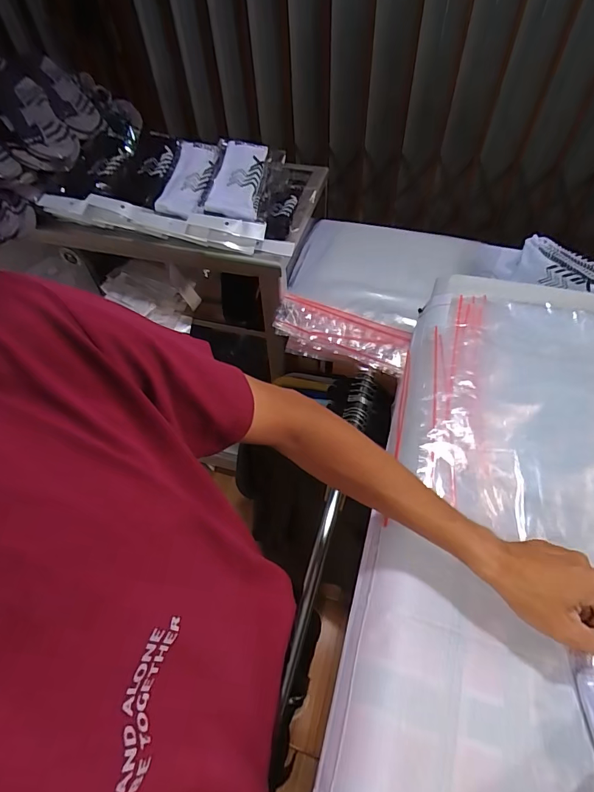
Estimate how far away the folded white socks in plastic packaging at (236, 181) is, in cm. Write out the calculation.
Edge pixels: (242, 142), (229, 218)
True size ~ 14.5 cm
Size in pixels = sqrt((242 - 229)**2 + (218 - 142)**2) = 77 px
Focal length ~ 420 px
Depth = focal length * true size / size in pixels = 420 * 14.5 / 77 = 79.1 cm
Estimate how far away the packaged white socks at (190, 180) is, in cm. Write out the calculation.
Edge pixels: (204, 143), (172, 216)
True size ~ 15.0 cm
Size in pixels = sqrt((204 - 172)**2 + (216 - 143)**2) = 80 px
Depth = focal length * true size / size in pixels = 420 * 15.0 / 80 = 78.8 cm
